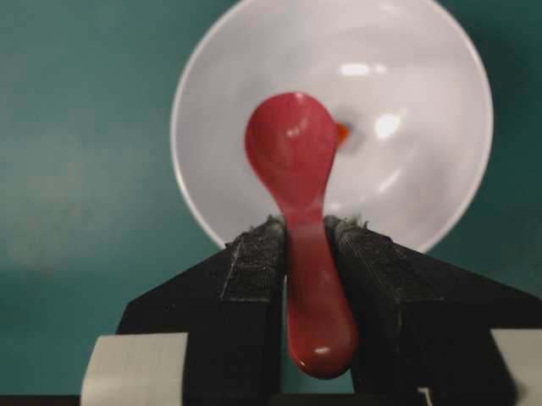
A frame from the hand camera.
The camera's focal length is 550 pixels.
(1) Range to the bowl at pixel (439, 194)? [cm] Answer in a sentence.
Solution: By my estimate, the bowl at pixel (439, 194) is 26.7 centimeters from the camera.
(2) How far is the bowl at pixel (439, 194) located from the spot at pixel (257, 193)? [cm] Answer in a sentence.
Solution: The segment joining the bowl at pixel (439, 194) and the spot at pixel (257, 193) has a length of 10.2 centimeters.
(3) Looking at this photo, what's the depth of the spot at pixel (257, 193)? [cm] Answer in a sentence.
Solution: The spot at pixel (257, 193) lies at roughly 31.6 centimeters from the camera.
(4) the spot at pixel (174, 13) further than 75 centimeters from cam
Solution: no
